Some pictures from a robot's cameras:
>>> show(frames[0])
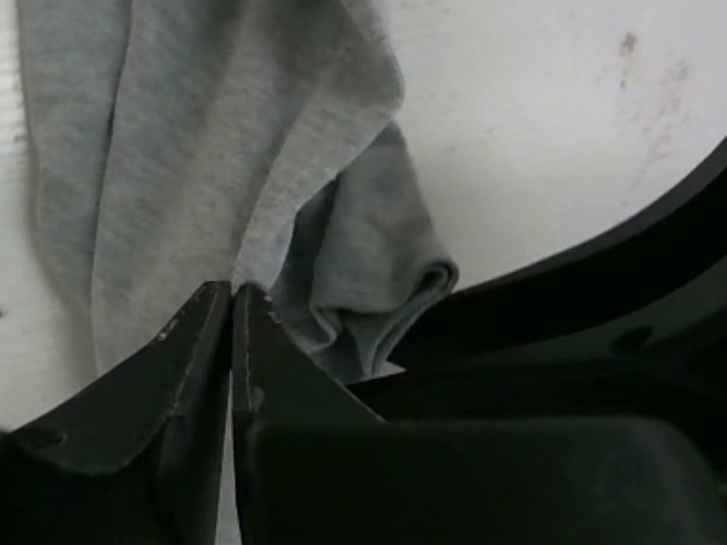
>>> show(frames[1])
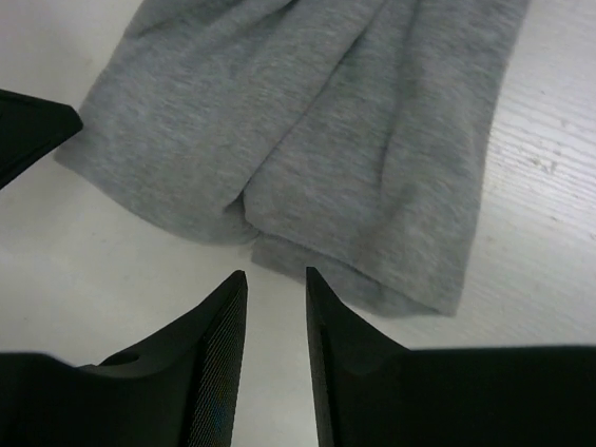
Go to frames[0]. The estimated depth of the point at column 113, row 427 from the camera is 0.08 m.
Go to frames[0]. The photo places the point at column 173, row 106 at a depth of 0.21 m.
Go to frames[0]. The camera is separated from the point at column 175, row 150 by 0.21 m.
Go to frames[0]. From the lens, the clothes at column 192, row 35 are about 0.21 m away.
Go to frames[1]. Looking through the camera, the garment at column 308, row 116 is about 0.20 m away.
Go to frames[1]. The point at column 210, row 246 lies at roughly 0.22 m from the camera.
